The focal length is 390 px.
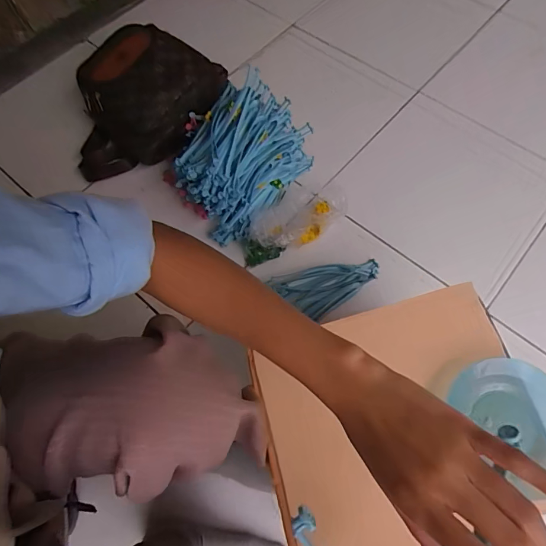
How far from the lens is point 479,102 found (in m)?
1.24

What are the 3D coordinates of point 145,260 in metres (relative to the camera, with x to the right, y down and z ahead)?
(-0.095, -0.009, 0.290)

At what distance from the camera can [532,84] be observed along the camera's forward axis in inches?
46.34

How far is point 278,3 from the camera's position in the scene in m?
1.04

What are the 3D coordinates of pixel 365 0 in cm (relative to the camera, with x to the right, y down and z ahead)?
(25.8, -76.0, 108.6)

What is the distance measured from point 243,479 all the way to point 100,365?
387 millimetres

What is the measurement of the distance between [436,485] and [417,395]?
0.06 meters

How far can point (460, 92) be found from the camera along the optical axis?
4.000 feet

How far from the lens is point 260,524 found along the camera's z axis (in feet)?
1.88

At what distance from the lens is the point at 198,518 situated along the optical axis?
57.0cm

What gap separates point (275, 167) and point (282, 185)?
4.4 centimetres

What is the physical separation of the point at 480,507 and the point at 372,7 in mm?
1260

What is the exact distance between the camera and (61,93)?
0.97m

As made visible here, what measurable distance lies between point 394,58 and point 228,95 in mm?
729

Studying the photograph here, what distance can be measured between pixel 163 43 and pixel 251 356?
2.186 ft

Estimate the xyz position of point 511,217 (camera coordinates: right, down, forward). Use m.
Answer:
(0.524, -0.123, 0.855)

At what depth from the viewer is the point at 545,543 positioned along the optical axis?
7.94 inches

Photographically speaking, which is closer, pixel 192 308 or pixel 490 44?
pixel 192 308

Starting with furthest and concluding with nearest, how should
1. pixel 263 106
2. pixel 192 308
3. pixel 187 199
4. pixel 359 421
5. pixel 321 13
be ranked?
pixel 321 13
pixel 187 199
pixel 263 106
pixel 192 308
pixel 359 421

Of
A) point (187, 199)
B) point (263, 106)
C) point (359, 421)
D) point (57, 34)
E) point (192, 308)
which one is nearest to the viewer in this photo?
point (359, 421)

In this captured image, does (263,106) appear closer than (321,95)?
Yes

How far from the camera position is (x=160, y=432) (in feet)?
0.87

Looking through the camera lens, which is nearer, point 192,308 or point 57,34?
point 192,308
